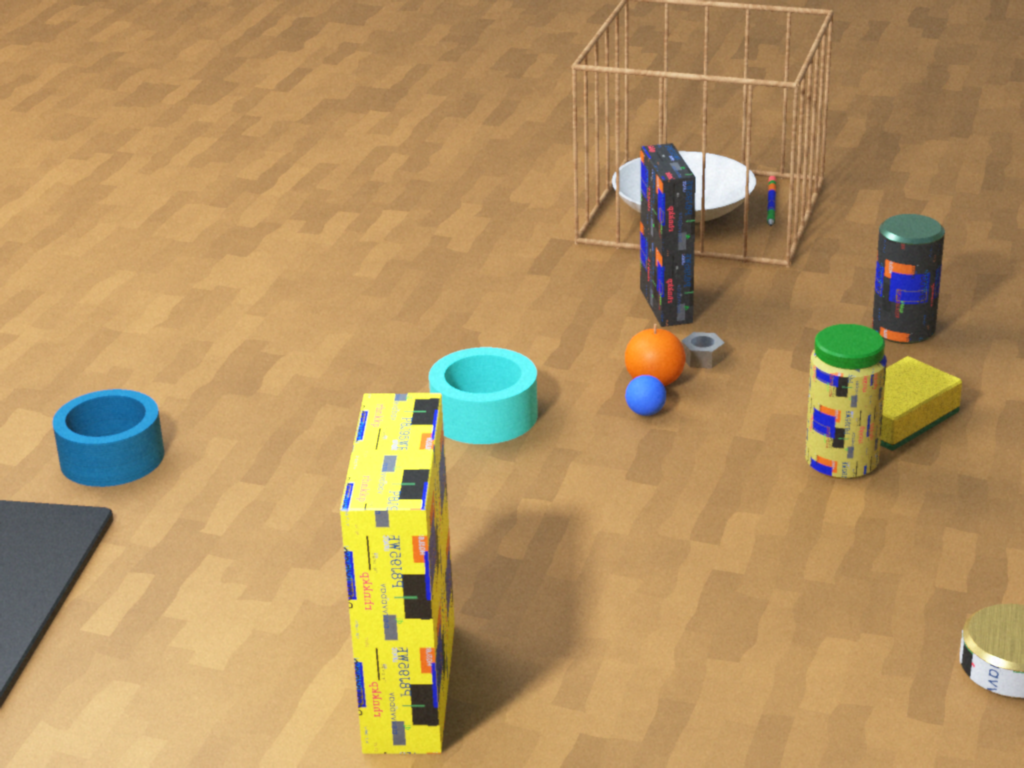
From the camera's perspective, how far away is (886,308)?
1.98 m

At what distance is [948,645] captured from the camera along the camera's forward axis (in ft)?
5.11

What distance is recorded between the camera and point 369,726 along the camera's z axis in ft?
4.76

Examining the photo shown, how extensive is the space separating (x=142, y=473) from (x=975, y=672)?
791 mm

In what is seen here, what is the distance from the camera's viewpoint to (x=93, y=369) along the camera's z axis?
199.5cm

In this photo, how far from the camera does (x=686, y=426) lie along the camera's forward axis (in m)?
1.86

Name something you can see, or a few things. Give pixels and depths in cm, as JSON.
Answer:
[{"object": "nut", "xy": [703, 350], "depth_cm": 194.9}, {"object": "ball", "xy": [645, 395], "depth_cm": 185.6}]

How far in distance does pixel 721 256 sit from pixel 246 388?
57.1 centimetres

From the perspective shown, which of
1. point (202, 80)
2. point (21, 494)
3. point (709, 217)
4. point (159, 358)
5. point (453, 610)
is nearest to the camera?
point (453, 610)

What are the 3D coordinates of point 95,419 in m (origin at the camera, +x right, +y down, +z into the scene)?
(-0.405, 0.035, 1.860)

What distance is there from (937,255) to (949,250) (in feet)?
0.79

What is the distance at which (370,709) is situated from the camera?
1.44m

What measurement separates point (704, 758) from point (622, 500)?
35.6cm

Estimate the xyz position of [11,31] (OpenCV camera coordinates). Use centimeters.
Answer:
(-76.0, -53.5, 290.2)

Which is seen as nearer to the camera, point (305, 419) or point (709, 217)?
point (305, 419)

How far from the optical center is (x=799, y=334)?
201.4 centimetres

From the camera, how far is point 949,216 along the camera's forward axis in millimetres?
2249

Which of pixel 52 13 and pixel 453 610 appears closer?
pixel 453 610
